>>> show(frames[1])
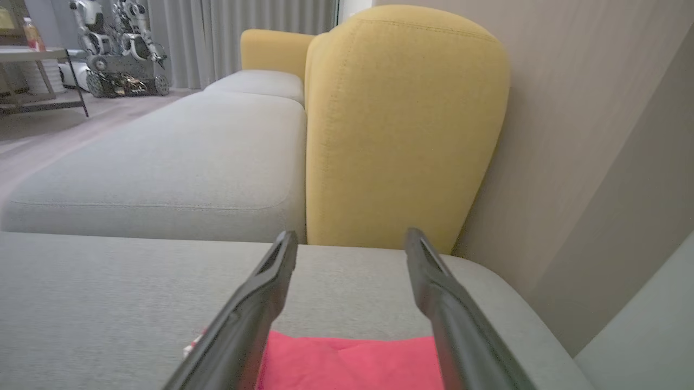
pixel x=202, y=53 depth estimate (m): 2.950
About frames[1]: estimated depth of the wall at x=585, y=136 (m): 0.319
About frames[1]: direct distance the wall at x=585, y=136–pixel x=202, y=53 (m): 3.694
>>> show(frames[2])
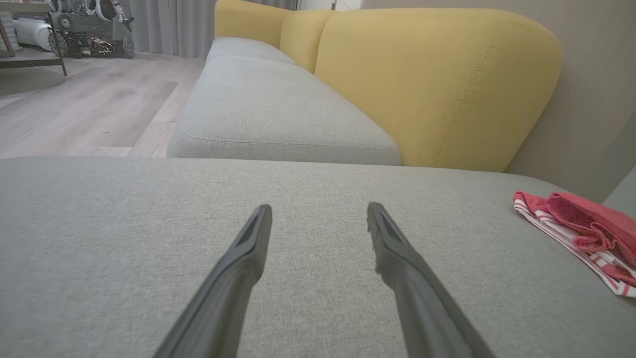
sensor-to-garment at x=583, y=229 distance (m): 0.280
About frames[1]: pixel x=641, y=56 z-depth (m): 0.257
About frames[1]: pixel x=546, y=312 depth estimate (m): 0.410
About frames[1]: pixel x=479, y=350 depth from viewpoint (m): 0.060
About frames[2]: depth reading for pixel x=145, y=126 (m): 1.199
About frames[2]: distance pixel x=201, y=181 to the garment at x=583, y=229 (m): 0.465
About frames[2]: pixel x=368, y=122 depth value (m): 0.706
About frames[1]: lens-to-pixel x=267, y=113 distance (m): 1.008
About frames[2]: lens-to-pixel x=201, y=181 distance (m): 0.286
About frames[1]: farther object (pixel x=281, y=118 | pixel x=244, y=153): pixel x=281, y=118
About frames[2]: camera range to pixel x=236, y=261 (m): 0.076
